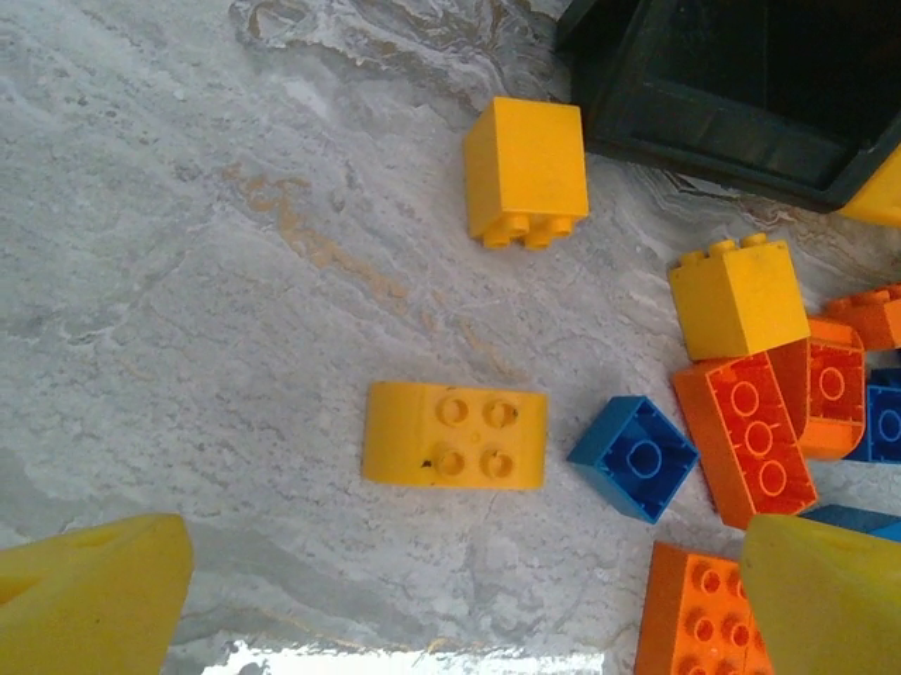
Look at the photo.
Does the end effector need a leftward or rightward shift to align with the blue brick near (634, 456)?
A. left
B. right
B. right
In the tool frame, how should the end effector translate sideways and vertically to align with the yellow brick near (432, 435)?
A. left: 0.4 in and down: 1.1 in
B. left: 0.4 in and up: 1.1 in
A. left: 0.4 in and down: 1.1 in
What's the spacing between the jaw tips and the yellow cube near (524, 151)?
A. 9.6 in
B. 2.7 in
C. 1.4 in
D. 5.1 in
D. 5.1 in
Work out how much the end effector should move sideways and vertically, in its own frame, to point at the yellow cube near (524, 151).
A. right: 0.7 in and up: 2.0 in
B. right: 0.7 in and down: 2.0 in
A. right: 0.7 in and up: 2.0 in
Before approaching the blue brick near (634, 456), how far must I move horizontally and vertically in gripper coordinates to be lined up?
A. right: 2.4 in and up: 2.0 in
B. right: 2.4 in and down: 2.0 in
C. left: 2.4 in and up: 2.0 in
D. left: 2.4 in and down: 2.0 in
B. right: 2.4 in and down: 2.0 in
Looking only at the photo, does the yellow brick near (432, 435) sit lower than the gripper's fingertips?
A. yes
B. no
B. no
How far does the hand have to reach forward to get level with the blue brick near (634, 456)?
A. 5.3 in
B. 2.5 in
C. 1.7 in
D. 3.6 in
D. 3.6 in
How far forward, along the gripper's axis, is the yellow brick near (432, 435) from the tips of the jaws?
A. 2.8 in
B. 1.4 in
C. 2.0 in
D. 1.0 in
A. 2.8 in
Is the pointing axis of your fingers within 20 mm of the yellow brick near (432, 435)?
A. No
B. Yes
A. No
